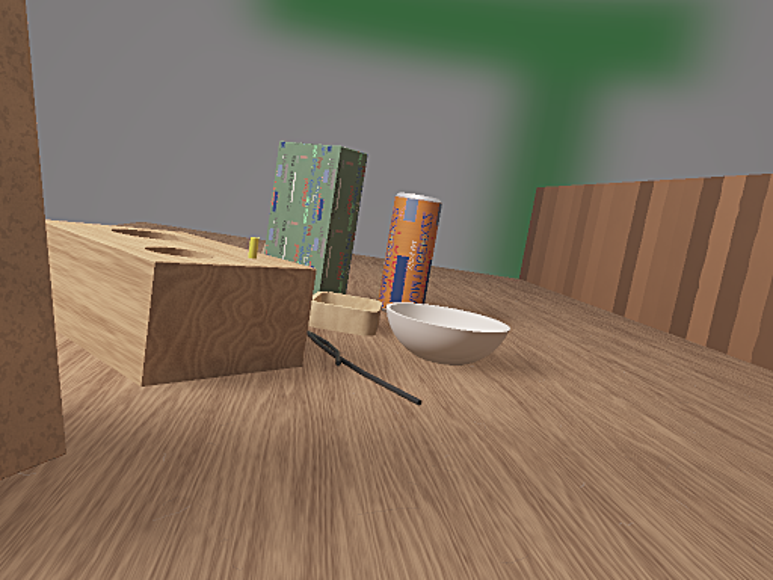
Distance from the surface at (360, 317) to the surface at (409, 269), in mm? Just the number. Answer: 141
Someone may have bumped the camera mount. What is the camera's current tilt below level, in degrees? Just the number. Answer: 7
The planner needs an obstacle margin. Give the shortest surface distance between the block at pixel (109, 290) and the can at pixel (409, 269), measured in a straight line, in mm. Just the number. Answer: 232
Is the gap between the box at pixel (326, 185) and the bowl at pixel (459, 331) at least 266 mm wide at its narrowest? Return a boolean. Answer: false
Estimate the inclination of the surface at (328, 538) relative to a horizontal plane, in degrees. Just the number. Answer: 0
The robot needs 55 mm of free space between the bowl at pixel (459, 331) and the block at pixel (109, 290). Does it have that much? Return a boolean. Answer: true
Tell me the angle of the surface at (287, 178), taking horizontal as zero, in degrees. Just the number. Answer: 90
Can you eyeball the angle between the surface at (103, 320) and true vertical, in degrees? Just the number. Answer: 0
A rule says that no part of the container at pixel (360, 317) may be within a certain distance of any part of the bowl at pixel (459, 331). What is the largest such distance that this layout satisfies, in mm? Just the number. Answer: 22
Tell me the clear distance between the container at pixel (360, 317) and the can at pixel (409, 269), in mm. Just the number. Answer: 61
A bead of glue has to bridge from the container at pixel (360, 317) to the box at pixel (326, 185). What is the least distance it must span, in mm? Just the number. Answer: 18
